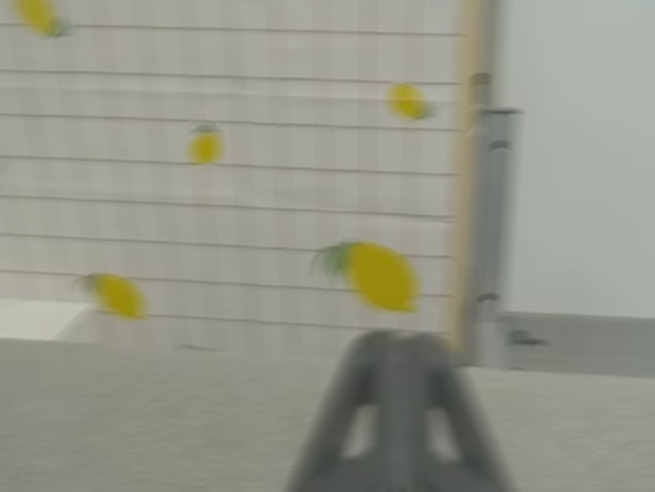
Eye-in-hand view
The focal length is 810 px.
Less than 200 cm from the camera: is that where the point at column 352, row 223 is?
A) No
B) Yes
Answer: B) Yes
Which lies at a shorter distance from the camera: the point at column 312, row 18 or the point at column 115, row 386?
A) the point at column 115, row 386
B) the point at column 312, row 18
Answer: A) the point at column 115, row 386
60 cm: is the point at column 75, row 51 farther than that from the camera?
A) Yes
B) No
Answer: A) Yes
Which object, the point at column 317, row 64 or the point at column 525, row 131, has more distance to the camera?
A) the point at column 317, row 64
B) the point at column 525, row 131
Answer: B) the point at column 525, row 131
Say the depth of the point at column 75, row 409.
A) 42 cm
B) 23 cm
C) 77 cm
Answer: A) 42 cm
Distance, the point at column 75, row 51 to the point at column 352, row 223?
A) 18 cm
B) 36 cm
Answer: B) 36 cm
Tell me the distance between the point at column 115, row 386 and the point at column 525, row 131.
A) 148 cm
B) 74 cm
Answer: B) 74 cm
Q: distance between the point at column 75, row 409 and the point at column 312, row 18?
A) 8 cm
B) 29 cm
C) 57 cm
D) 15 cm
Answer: C) 57 cm
